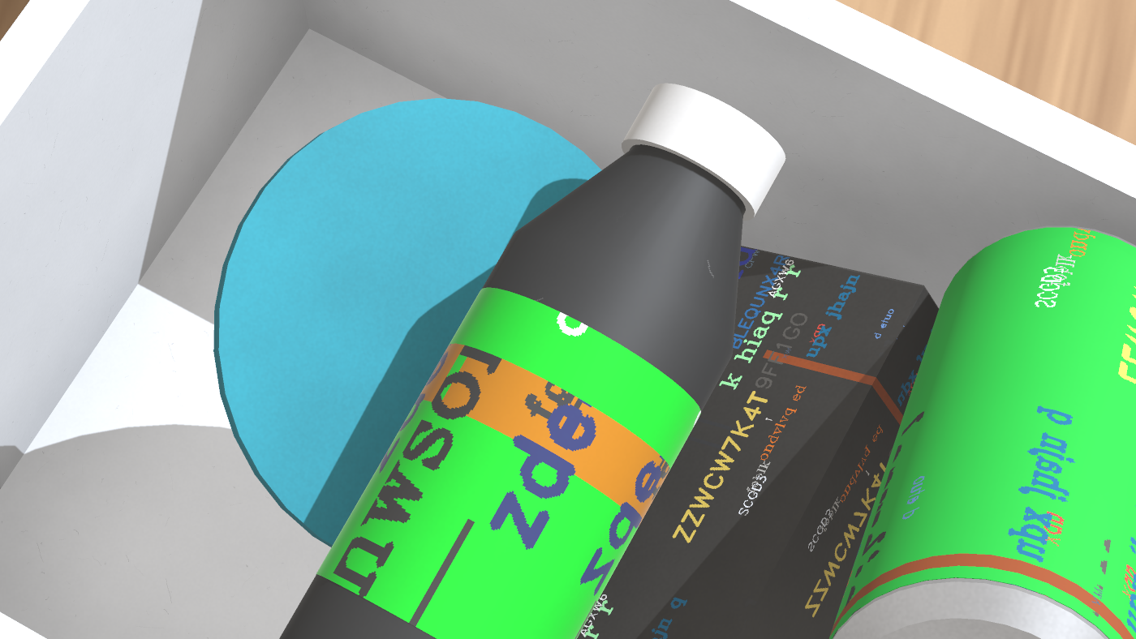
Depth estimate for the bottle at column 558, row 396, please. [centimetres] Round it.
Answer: Approximately 40 centimetres.
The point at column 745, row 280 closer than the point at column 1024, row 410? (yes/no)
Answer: No.
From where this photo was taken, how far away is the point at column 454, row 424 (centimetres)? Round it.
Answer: Approximately 40 centimetres.
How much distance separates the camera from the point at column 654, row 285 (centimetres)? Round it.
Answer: Approximately 41 centimetres.
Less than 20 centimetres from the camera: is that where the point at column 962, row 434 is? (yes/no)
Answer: No.
